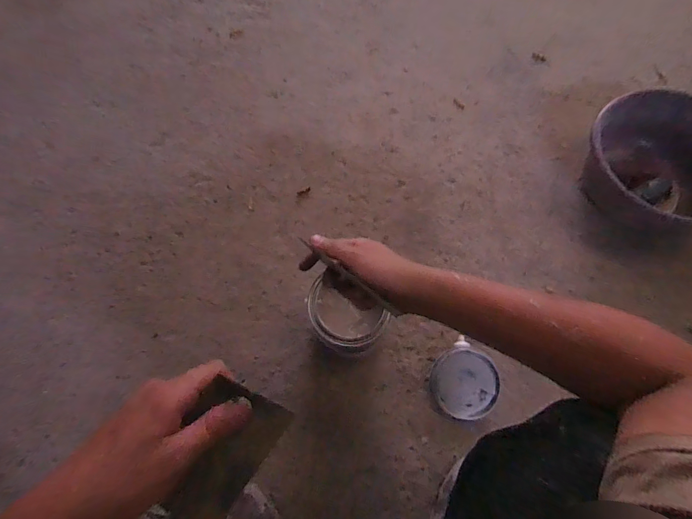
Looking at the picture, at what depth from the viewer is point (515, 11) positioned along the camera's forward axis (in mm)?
1110

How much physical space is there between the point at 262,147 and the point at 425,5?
0.73 meters

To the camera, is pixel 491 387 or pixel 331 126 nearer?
pixel 491 387

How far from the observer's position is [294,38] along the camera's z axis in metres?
1.08

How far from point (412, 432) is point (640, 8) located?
1.40 metres

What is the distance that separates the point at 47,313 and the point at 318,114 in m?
0.82

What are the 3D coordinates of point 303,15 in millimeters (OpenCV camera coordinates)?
(-135, -775, 1121)

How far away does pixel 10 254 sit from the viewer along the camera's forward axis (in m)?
0.93

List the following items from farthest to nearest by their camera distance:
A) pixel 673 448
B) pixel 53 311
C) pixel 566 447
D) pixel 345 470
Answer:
pixel 53 311 > pixel 345 470 > pixel 566 447 > pixel 673 448

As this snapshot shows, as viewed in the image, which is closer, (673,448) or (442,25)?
(673,448)

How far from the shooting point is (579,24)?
1085 millimetres

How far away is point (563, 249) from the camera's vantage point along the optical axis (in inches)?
32.84

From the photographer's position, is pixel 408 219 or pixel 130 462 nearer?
pixel 130 462

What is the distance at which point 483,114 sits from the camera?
38.43 inches

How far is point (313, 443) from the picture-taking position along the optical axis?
0.72 metres

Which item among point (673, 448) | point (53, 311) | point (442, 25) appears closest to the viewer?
point (673, 448)

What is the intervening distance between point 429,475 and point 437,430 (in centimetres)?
8.2

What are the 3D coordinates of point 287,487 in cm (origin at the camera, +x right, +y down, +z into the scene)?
(-11.4, 44.6, 68.8)

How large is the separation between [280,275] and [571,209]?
28.52 inches

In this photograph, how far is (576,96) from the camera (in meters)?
1.00

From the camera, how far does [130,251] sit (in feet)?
2.81

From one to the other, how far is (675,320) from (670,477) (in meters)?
0.77

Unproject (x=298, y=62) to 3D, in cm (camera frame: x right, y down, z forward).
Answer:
(-14.2, -58.4, 104.7)
